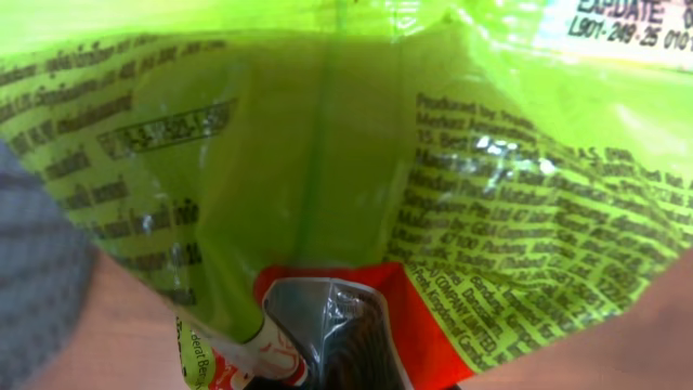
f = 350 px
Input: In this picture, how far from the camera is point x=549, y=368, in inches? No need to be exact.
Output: Maybe 19in.
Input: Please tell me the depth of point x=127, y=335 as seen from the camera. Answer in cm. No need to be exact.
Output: 41cm.
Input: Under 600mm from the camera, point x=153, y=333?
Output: Yes
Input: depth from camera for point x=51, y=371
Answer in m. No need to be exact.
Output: Its depth is about 0.40m.
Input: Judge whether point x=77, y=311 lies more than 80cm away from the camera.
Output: No
